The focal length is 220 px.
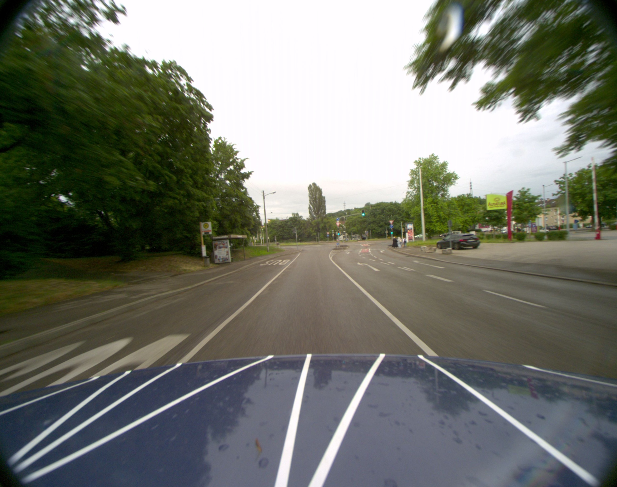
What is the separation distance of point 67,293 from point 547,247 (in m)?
25.9

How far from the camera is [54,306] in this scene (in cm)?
674

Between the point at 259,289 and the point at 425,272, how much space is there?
7.51 meters

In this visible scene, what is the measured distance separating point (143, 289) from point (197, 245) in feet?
32.7

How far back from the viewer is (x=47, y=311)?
20.1 ft

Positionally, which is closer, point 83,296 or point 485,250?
point 83,296

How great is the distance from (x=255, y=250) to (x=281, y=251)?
5.90 metres

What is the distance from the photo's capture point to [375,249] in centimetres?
3127

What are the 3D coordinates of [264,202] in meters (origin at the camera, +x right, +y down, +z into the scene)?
(-7.10, -6.82, 33.93)

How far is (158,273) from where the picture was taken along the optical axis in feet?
44.5

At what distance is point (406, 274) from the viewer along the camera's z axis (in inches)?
391

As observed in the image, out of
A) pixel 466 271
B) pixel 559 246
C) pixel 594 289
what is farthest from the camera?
pixel 559 246

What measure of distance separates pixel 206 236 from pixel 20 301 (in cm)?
1229

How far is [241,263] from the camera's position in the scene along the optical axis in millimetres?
19579

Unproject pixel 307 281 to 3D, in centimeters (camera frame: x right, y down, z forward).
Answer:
(-11, 157, 964)

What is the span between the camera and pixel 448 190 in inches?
1655

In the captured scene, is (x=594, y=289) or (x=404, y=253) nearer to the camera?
(x=594, y=289)

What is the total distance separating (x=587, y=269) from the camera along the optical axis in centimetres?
782

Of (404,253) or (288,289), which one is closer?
(288,289)

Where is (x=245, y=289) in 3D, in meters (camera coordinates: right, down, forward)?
(-2.49, 1.72, 8.45)

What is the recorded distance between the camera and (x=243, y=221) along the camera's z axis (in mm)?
29389

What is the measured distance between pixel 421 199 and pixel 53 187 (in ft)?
149

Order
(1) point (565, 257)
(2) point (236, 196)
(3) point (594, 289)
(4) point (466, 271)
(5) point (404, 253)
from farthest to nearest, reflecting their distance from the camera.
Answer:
(2) point (236, 196), (5) point (404, 253), (1) point (565, 257), (4) point (466, 271), (3) point (594, 289)
